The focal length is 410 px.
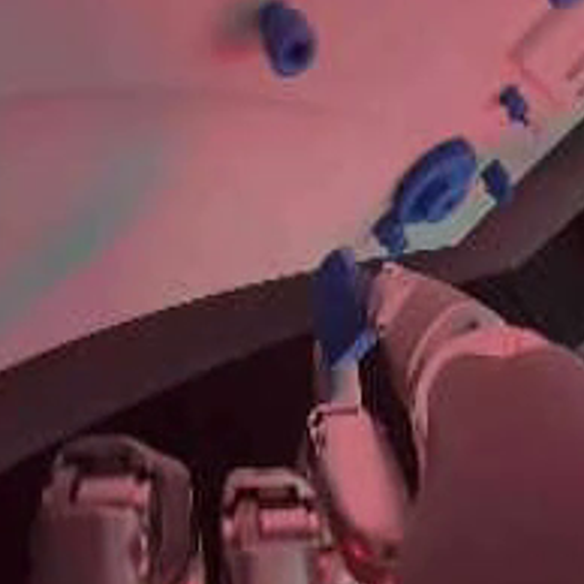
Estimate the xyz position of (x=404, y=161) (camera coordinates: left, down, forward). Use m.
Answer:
(-0.062, -0.063, 0.232)

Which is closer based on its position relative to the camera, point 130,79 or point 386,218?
point 130,79

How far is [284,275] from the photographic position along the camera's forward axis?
10.77 inches

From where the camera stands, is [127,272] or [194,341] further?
[194,341]

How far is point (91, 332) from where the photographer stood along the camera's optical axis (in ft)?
0.651

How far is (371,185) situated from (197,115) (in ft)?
0.415

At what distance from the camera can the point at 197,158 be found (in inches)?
6.03

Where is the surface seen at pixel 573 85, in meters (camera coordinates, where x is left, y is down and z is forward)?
(-0.171, -0.123, 0.220)

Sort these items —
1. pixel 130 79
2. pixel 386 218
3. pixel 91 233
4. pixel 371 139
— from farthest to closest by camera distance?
1. pixel 386 218
2. pixel 371 139
3. pixel 91 233
4. pixel 130 79

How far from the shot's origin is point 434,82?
0.600ft

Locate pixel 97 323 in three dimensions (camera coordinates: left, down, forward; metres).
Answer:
(0.094, 0.008, 0.195)

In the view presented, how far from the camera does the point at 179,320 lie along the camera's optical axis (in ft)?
0.806

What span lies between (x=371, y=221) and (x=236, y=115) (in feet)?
0.483

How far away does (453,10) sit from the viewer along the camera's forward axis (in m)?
0.141

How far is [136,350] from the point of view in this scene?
0.244 metres

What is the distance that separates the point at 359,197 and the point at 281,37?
146 mm

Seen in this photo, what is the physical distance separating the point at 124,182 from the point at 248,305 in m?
0.152

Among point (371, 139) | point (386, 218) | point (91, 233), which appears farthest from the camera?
point (386, 218)

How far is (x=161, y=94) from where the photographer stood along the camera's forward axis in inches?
4.74

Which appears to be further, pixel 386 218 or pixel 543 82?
pixel 386 218

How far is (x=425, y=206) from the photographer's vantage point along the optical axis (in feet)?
0.821

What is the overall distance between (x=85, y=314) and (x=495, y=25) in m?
0.206

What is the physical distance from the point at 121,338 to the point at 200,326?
58 mm
